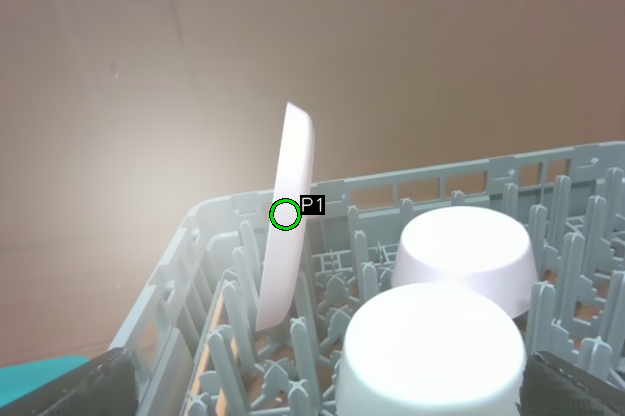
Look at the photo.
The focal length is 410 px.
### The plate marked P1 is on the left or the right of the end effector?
Left

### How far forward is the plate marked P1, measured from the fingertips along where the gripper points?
Approximately 6.3 inches

